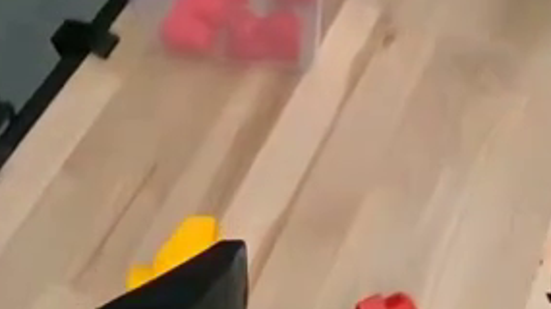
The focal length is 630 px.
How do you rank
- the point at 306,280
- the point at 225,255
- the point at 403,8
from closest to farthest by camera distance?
1. the point at 225,255
2. the point at 306,280
3. the point at 403,8

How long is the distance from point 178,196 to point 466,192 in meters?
0.228

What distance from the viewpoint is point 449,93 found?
0.526 metres

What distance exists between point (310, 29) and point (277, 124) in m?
0.085

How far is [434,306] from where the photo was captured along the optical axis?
0.442 metres

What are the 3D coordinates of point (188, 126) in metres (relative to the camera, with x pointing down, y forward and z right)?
(-0.023, 0.532, -0.071)

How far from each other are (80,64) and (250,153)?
0.180 m

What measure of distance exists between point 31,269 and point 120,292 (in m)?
0.072

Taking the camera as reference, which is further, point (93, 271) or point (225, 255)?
point (93, 271)

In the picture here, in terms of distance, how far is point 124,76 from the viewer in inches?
22.16

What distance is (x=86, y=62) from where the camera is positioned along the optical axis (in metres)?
0.573

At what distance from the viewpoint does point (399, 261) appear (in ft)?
1.509

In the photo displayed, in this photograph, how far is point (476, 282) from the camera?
1.466 feet

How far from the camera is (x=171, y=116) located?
1.768 ft

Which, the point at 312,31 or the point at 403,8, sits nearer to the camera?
the point at 312,31

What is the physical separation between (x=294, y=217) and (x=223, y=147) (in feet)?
0.284

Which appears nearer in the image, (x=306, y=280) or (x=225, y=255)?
(x=225, y=255)

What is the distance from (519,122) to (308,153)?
7.05 inches

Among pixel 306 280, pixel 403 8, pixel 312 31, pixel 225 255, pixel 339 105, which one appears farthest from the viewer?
pixel 403 8

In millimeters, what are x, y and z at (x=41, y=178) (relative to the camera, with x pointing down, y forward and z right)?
(19, 521, -185)

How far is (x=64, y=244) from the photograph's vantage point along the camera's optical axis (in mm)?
492

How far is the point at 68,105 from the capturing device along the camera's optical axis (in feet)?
1.815

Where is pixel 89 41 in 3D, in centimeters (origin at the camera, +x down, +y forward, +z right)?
(-10.1, 57.7, -16.3)
